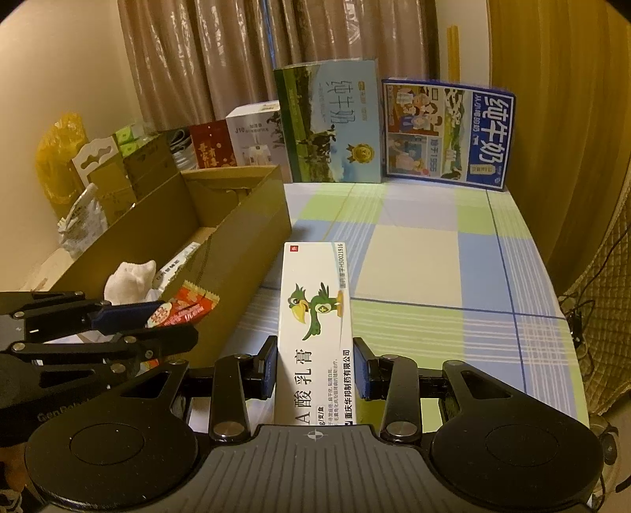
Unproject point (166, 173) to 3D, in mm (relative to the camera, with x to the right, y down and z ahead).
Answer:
(-756, -511, 1313)

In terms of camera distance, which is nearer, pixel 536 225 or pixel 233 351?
pixel 233 351

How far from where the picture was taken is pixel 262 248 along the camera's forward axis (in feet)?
1.38

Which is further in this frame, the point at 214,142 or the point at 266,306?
the point at 214,142

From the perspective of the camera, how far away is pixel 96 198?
984 mm

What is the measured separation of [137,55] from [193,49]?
0.51 meters

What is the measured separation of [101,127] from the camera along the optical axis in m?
1.37

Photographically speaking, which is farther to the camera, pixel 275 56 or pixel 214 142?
pixel 275 56

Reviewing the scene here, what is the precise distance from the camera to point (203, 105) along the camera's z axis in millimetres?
1419

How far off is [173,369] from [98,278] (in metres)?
0.39

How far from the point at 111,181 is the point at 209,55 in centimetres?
87.8

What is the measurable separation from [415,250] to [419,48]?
1216 mm

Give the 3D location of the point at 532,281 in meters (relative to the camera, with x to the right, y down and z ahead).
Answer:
(0.329, 0.012, 0.358)

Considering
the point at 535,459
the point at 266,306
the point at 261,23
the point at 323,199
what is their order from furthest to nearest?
the point at 261,23
the point at 323,199
the point at 266,306
the point at 535,459

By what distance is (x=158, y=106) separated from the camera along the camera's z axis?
1.56m

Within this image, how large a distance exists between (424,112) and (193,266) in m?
0.52

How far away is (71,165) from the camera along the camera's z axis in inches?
40.83

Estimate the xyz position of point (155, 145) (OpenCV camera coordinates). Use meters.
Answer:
(-0.778, -0.622, 1.192)

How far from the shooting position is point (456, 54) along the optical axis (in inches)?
27.40

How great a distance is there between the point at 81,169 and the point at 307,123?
129.4 centimetres

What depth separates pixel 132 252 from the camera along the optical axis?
416mm

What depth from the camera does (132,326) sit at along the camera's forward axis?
0.548 ft

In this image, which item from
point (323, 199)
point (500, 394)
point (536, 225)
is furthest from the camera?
point (536, 225)
